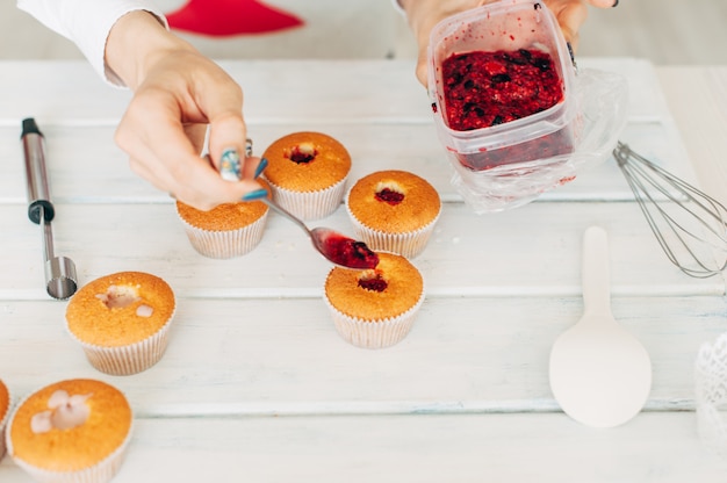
Please tell me the depth of the cupcake top crust at pixel (70, 425) as seen from the camera.
=> 0.752 m
Tell me the distance from the camera to the cupcake at pixel (122, 321).
=> 0.808 m
Tell me how far into the scene the white paper cupcake liner at pixel (128, 353) sits, measured from the camera.
=> 0.803 m
At what distance from the camera does the cupcake filled with red jam at pixel (375, 301) appear?
=> 0.829 m
How far does the camera sit from pixel (714, 117)?
=> 1.061 m
